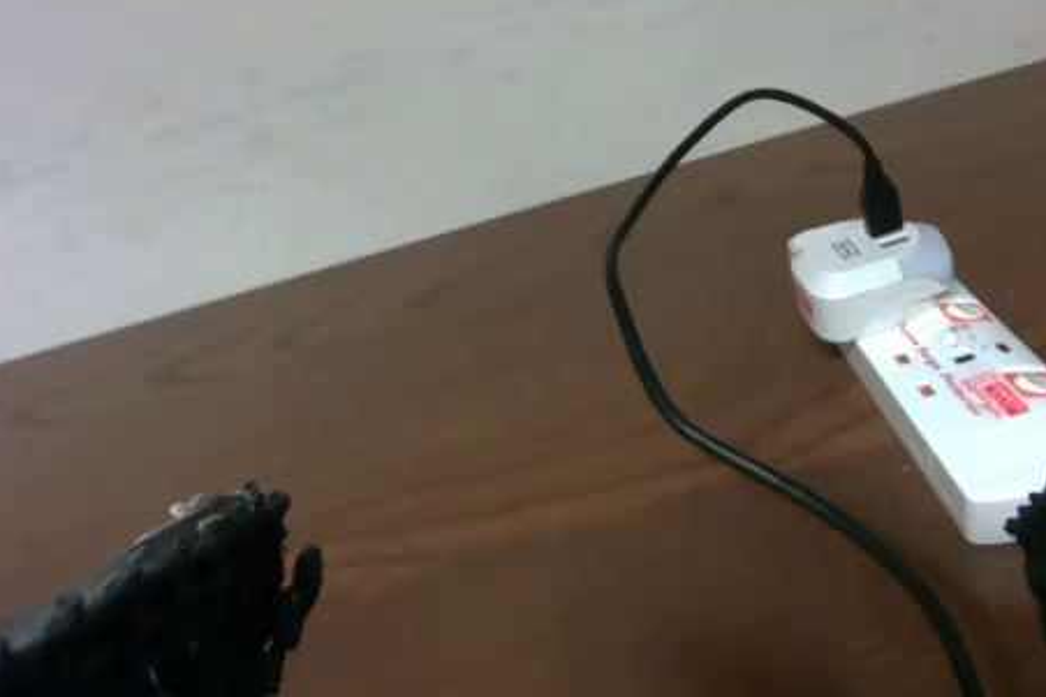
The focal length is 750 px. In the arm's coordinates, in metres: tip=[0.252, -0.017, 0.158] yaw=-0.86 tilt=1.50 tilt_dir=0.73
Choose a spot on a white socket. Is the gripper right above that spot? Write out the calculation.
White socket: at (980, 401)
Going straight down, the gripper lands: below the image
Offset right in the image ≈ 0.100 m
Offset up in the image ≈ 0.162 m
Image right, in the arm's axes = (cos(yaw), sin(yaw)) = (cos(-0.86), sin(-0.86)) = (0.652, -0.758)
Image up, in the arm's axes = (-sin(yaw), cos(yaw)) = (0.758, 0.652)
Move = offset right × image right + offset up × image up = 0.100 × (0.652, -0.758) + 0.162 × (0.758, 0.652) = (0.188, 0.030) m
New position = tip + move = (0.252, -0.017) + (0.188, 0.030) = (0.440, 0.013) m
Length of the move = √(0.188² + 0.030²) = 0.190 m
Lined up (within 0.02 m)? 0.190 ≥ 0.02, so no
